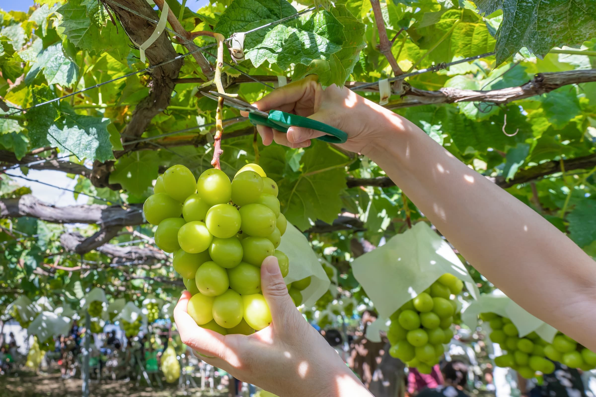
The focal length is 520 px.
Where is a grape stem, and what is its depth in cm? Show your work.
Position in the image: (219, 103)
Opposite edges: (217, 168), (220, 34)
Size in pixels = sqrt((220 - 217)^2 + (168 - 34)^2) = 134 px
Real size: about 12.8 cm
Distance = focal length * real size / size in pixels = 520 * 12.8 / 134 = 49.7 cm
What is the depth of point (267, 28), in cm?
59.6
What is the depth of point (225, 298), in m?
0.495
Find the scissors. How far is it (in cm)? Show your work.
Position in the image: (280, 118)
Opposite edges: (201, 92), (346, 139)
Size in pixels = sqrt((346 - 201)^2 + (139 - 92)^2) = 152 px
Real size: about 16.7 cm
Distance = focal length * real size / size in pixels = 520 * 16.7 / 152 = 57.1 cm
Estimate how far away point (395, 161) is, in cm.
74.6
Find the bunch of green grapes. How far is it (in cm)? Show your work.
Position in the image: (220, 241)
Opposite edges: (201, 174), (245, 333)
Size in pixels = sqrt((245 - 201)^2 + (333 - 174)^2) = 165 px
Real size: about 16.0 cm
Distance = focal length * real size / size in pixels = 520 * 16.0 / 165 = 50.4 cm
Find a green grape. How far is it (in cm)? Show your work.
Position in the image: (228, 309)
Opposite edges: (225, 327), (231, 289)
Size in pixels = sqrt((231 - 225)^2 + (327 - 289)^2) = 38 px
Real size: about 3.7 cm
Distance = focal length * real size / size in pixels = 520 * 3.7 / 38 = 50.6 cm
